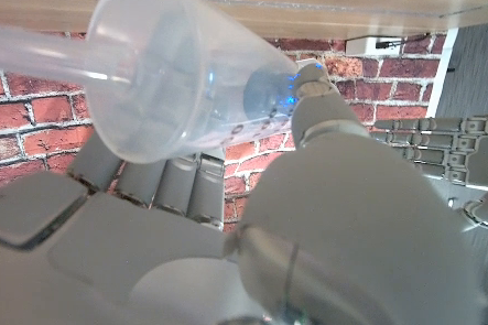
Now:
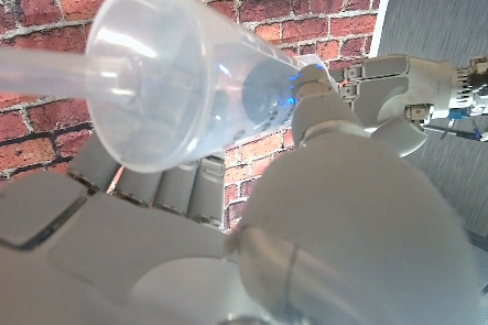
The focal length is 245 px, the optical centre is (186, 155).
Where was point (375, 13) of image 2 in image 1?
[425, 105]
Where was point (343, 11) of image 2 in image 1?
[390, 100]
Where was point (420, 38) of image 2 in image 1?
hidden
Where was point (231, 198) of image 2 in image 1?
hidden
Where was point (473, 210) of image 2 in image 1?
out of view
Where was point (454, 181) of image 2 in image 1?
out of view
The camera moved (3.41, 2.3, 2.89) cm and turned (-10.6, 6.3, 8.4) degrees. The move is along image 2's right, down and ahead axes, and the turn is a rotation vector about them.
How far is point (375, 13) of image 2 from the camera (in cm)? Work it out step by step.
Match in image 1: (425, 105)
Lens distortion: small, but non-square pixels can throw off triangulation
Estimated depth ~ 88.2 cm
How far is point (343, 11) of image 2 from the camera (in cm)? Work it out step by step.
Match in image 1: (390, 100)
Lens distortion: small, but non-square pixels can throw off triangulation
Estimated depth ~ 83.4 cm
